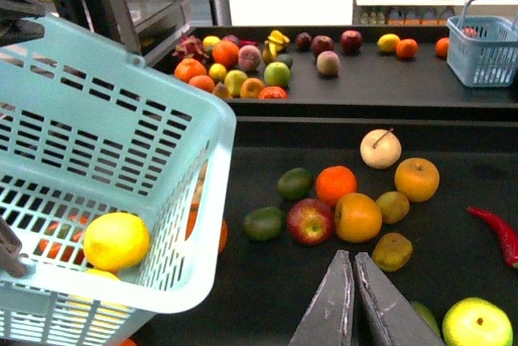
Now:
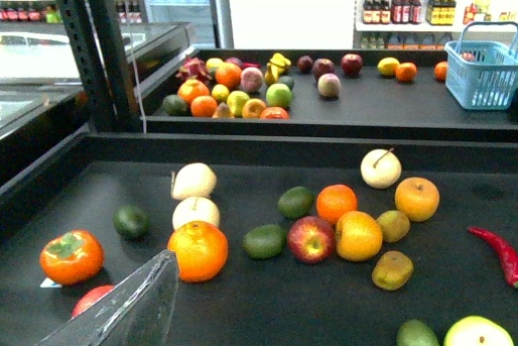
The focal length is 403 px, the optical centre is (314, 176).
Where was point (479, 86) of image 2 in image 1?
[481, 63]
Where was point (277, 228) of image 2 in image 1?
[276, 210]
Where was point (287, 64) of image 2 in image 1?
[286, 41]
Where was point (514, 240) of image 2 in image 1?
[513, 220]
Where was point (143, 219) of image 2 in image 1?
hidden
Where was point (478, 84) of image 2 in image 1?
[480, 61]
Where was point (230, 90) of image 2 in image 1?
[227, 69]
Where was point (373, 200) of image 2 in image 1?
[372, 181]
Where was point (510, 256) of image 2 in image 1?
[509, 237]
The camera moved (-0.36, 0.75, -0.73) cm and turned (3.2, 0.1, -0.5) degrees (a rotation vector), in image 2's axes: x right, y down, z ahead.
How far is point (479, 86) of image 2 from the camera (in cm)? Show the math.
In image 1: (481, 63)
Lens distortion: small
Corrected for the turn = (481, 63) rotated by (-3.2, -0.1, 0.5) degrees = (479, 88)
Disparity in y = 88 - 86 = 2 px, too small to triangulate
Depth ≈ 135.9 cm
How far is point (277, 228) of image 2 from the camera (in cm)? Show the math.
In image 1: (276, 210)
Lens distortion: small
Corrected for the turn = (276, 210) rotated by (-3.2, -0.1, 0.5) degrees = (275, 232)
Disparity in y = 232 - 228 = 4 px, too small to triangulate
Depth ≈ 73.0 cm
